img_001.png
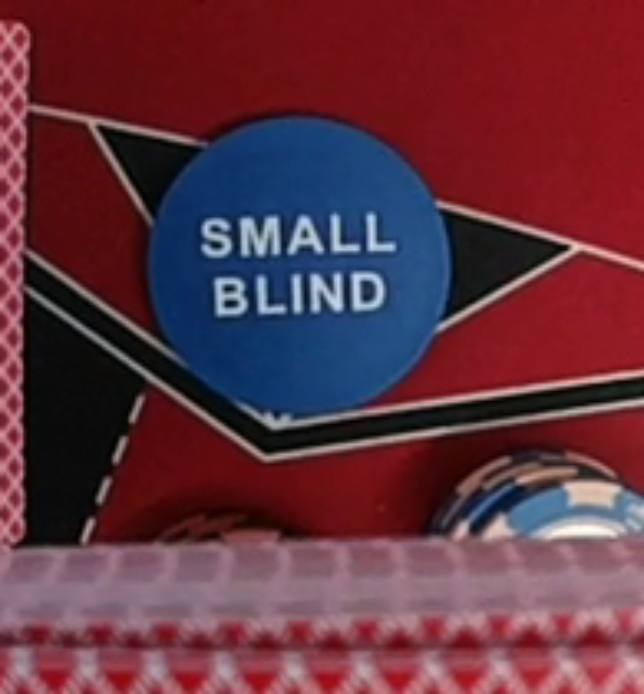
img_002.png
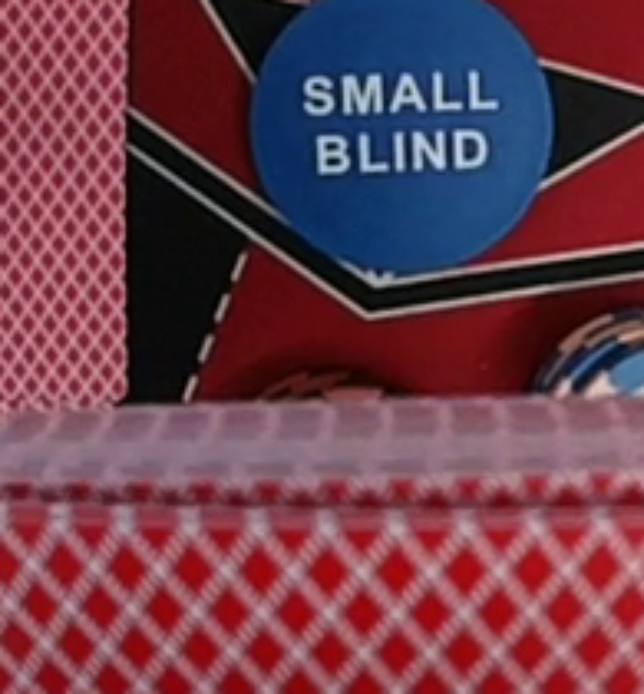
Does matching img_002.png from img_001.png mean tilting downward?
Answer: yes
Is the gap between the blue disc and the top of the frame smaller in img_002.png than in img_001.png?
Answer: yes
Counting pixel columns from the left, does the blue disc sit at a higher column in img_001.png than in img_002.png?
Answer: no
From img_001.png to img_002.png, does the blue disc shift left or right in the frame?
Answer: right
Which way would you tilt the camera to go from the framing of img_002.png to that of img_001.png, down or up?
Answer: up
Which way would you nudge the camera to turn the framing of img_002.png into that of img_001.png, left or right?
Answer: right
